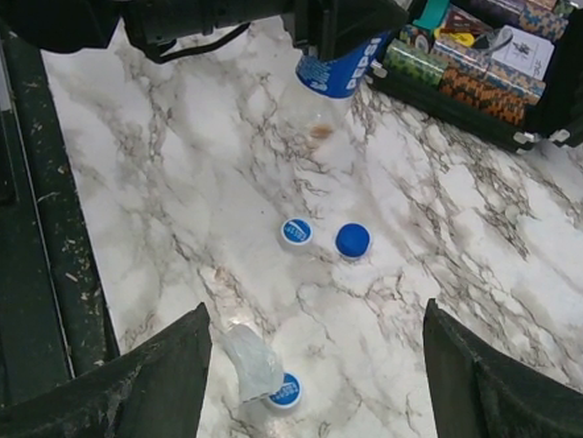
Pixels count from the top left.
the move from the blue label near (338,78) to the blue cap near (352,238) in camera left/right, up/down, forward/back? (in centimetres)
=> 1.3 to the right; 13.6 down; 2.6 forward
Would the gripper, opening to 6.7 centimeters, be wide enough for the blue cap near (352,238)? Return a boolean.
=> true
